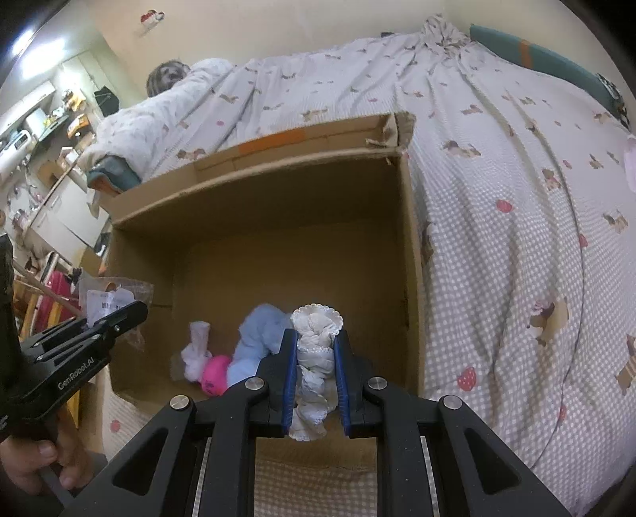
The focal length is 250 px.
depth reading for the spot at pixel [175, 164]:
47.2 cm
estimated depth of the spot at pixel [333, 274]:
22.8 cm
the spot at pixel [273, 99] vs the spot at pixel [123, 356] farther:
the spot at pixel [273, 99]
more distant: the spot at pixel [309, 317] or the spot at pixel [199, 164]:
the spot at pixel [199, 164]
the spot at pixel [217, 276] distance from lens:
26.4 cm
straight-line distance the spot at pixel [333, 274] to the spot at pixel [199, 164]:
28.4 cm
